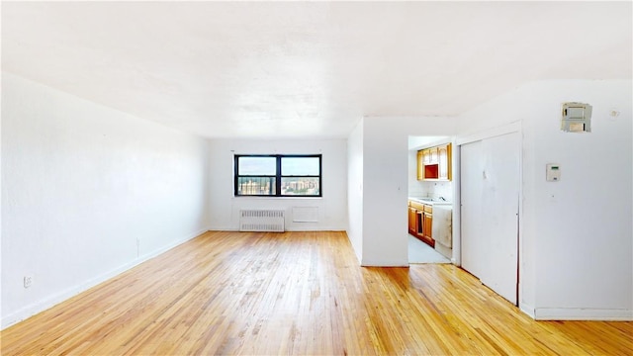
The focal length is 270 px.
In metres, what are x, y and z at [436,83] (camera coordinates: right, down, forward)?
(1.22, -0.96, 2.78)

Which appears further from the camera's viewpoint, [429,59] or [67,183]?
[67,183]

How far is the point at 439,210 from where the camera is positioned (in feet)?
16.4

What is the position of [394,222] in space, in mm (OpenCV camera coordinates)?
(1205, 683, 4250)

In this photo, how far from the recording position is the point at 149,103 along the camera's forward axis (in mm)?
3521

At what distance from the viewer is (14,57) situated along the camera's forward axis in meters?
2.20

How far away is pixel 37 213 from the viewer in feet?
9.18

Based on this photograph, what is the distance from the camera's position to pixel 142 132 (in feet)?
14.7

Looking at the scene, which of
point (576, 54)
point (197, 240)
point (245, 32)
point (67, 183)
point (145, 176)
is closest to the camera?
point (245, 32)

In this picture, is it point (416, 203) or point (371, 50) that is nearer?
point (371, 50)

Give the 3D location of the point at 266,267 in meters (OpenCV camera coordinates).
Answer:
(-0.76, 1.36, 4.16)

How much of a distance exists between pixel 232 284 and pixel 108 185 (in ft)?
7.21

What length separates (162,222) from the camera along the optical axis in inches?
197

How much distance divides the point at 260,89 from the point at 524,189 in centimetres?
296

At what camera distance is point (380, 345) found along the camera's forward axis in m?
2.23

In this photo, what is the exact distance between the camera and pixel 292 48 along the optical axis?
6.57 feet

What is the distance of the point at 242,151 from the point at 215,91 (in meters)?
4.16

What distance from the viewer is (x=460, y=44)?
6.45ft

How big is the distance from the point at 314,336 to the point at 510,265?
7.66ft

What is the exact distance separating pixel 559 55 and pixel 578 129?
0.96 meters

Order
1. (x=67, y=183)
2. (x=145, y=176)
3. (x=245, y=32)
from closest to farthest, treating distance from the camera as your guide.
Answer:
(x=245, y=32) < (x=67, y=183) < (x=145, y=176)

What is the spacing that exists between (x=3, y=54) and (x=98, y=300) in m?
2.50
